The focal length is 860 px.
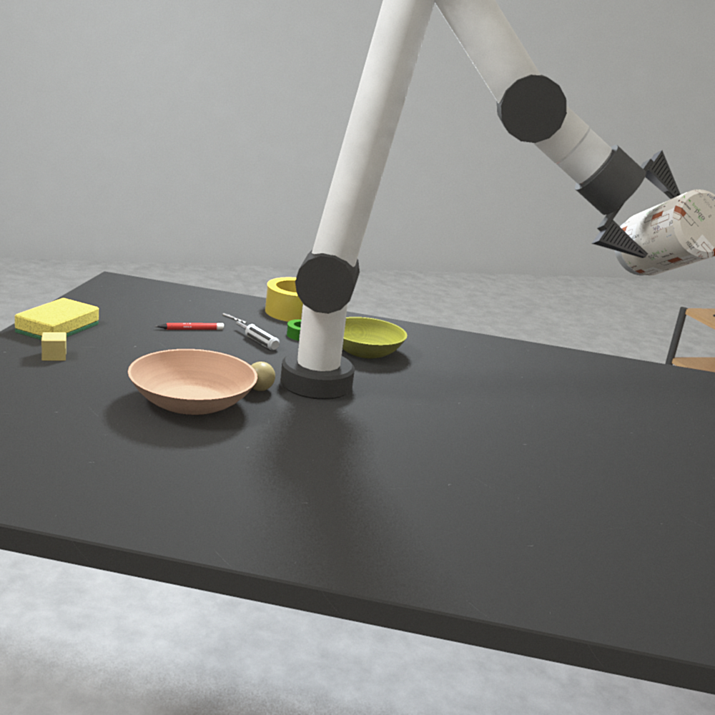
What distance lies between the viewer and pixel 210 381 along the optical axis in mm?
1162

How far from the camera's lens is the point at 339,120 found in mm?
4400

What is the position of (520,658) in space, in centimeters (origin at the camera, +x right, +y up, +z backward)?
(36.2, -66.9, -190.3)

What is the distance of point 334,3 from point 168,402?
3.606 meters

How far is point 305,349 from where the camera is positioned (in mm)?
1173

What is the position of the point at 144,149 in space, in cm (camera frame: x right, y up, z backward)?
(-103.9, 101.5, -416.8)

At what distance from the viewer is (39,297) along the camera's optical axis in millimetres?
3699

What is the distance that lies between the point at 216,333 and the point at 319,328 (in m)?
0.270

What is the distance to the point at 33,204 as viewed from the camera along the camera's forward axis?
4.115m

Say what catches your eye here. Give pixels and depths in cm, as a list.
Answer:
- ball (263, 376): 115.4 cm
- sponge (56, 318): 126.1 cm

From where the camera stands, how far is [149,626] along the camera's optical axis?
185.4 centimetres

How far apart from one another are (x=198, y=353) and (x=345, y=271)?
0.782ft

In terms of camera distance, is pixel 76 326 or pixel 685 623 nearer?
pixel 685 623

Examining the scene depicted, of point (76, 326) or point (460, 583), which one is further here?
point (76, 326)

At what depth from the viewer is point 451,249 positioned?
15.987ft

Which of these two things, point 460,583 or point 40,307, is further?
point 40,307

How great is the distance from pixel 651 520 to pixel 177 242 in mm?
3724

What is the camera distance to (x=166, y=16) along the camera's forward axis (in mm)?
3972
